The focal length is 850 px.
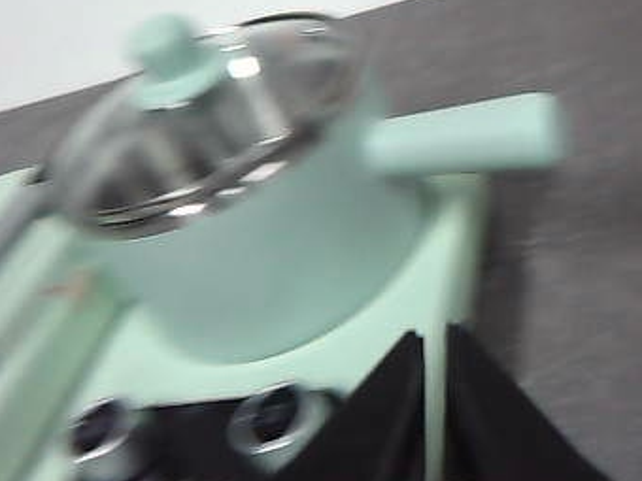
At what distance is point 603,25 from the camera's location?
59.7 cm

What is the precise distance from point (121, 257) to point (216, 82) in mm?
86

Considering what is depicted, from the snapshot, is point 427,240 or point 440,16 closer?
point 427,240

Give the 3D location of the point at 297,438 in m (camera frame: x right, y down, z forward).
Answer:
(-0.008, 0.073, 0.328)

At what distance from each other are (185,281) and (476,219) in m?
0.148

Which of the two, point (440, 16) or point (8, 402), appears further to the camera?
point (440, 16)

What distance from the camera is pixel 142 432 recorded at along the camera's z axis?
37.8cm

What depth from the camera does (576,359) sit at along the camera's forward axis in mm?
385

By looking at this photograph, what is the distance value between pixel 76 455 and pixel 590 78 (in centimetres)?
38.4

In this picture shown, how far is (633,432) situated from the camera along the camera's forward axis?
0.345 metres

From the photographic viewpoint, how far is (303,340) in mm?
388

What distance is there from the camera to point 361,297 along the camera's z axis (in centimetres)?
38.7

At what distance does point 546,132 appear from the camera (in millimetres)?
324

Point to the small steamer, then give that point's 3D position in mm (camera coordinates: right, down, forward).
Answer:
[265,242], at (-23, 1, 358)

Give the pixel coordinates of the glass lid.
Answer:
[210, 134]

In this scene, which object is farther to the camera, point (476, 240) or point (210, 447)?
point (476, 240)

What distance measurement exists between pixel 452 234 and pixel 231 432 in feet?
0.431

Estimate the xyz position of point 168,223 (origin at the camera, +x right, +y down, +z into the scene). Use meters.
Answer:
(-0.060, -0.007, 0.350)

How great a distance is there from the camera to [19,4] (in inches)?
35.87
